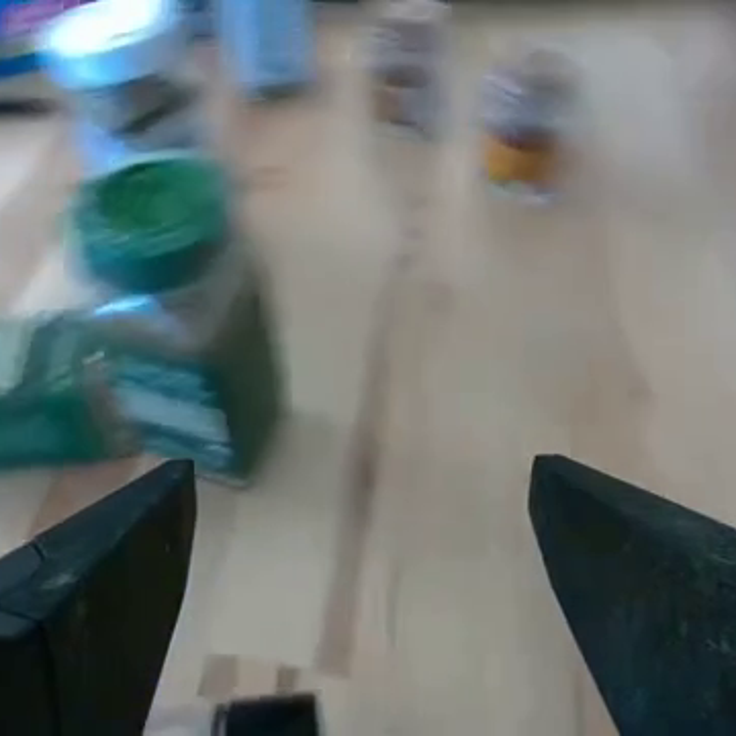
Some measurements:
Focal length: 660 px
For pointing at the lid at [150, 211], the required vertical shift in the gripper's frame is up.
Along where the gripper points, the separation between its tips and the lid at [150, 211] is 7 centimetres.
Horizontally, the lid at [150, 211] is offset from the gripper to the left.
